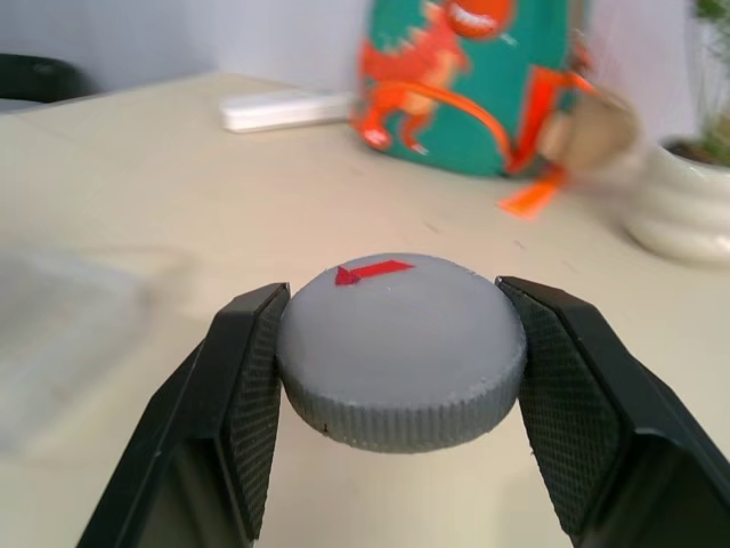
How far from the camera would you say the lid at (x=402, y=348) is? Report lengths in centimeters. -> Depth: 8.0 cm.
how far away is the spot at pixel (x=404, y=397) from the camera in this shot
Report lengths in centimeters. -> Roughly 7.1 cm.
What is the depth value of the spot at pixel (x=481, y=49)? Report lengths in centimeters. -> Roughly 46.3 cm.
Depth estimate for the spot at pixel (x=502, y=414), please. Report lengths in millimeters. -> Somewhere near 77 mm.
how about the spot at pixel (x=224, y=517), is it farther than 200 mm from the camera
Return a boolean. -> False
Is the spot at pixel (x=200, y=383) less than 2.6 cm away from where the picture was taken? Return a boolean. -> False
